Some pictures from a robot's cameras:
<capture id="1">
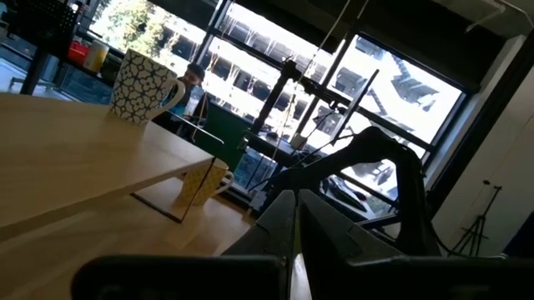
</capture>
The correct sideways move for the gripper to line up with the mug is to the left.
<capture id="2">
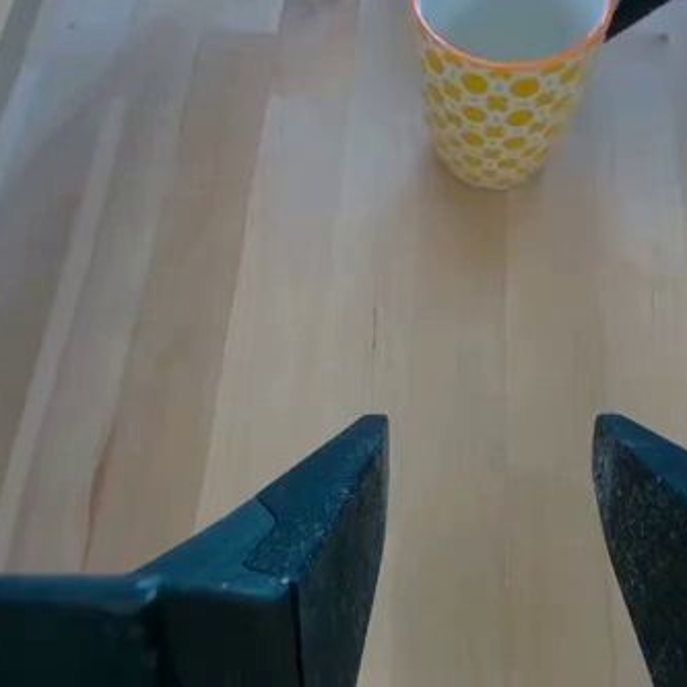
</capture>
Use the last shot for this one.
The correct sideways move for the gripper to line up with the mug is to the right.
